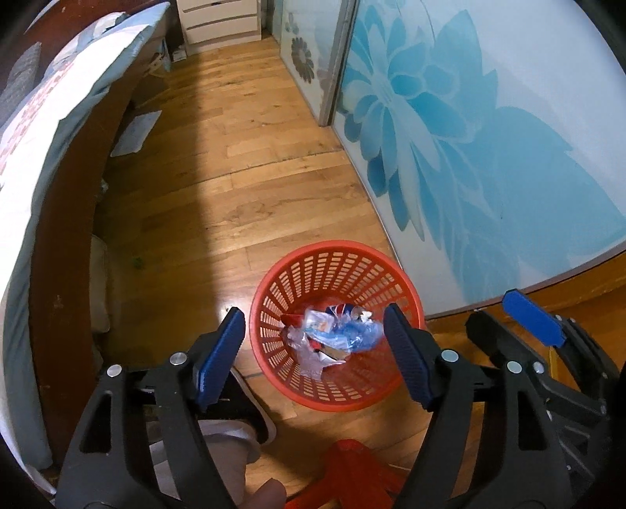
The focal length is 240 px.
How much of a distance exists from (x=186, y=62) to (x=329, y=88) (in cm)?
112.9

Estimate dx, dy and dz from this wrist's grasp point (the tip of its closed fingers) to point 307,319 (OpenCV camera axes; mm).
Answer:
(-10, 111, 378)

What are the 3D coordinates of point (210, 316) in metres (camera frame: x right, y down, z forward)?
(-0.261, 0.168, 0.566)

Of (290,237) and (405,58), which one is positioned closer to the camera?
(405,58)

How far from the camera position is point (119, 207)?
63.9 centimetres

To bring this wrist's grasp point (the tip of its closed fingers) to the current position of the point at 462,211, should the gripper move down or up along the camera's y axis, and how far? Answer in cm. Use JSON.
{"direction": "up", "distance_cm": 10.9}

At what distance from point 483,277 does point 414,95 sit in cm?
38.3

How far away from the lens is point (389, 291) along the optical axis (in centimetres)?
42.7

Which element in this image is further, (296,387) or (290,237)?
(290,237)

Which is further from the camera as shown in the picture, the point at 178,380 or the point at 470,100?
the point at 470,100

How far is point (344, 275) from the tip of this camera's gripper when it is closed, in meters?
0.366

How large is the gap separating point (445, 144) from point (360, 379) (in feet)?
1.554

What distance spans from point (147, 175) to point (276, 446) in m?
0.954

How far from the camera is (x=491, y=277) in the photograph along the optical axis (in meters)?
0.341

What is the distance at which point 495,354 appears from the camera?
0.278 ft

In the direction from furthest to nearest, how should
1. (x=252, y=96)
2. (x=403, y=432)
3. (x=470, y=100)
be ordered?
1. (x=252, y=96)
2. (x=403, y=432)
3. (x=470, y=100)

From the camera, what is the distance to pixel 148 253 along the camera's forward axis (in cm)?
60.2

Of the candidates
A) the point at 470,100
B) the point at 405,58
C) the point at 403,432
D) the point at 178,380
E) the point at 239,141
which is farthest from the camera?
the point at 239,141

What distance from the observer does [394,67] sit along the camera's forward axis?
39.4 cm

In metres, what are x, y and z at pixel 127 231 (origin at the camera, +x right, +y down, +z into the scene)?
(-0.603, -0.065, 0.615)

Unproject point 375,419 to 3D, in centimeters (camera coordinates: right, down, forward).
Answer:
(16.8, 44.3, 50.7)

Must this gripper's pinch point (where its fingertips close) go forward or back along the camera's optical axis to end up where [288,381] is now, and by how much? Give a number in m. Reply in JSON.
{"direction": "forward", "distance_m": 0.199}

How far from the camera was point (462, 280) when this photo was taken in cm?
42.0

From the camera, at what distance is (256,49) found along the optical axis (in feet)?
3.533

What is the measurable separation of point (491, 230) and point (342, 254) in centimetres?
27.2

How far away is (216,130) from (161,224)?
1.376ft

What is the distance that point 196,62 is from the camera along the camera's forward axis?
100.1 cm
